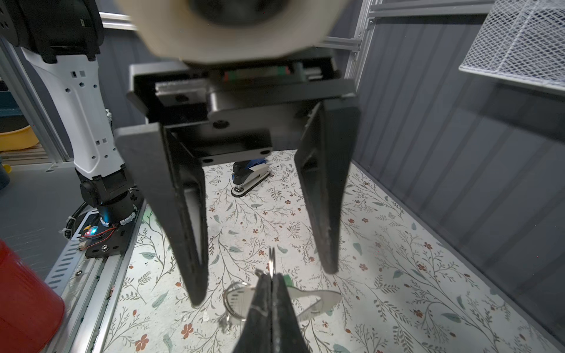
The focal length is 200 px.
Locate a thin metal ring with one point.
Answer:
(271,262)

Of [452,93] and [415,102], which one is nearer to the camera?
[452,93]

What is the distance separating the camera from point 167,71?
3.50 inches

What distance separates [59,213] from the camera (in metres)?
0.476

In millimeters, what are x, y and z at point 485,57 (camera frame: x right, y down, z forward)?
(357, -179, 331)

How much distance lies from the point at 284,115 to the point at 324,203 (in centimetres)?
4.5

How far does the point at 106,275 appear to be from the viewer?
0.374 metres

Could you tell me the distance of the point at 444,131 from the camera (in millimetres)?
507

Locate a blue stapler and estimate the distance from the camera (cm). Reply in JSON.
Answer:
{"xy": [250, 177], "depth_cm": 59.5}

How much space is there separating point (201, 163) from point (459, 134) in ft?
1.995

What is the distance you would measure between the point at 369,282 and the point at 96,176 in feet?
1.829

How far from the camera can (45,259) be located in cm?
38.4

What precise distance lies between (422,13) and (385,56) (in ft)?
0.460

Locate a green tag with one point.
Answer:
(287,279)

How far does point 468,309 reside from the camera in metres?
0.372

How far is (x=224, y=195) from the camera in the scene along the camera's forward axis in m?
0.573

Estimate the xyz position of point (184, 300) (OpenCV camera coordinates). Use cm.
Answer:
(-15.3, 21.2, 34.8)

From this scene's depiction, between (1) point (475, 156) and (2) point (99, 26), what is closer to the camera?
(2) point (99, 26)

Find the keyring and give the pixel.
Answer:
(328, 297)

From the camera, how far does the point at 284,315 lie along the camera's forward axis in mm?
67
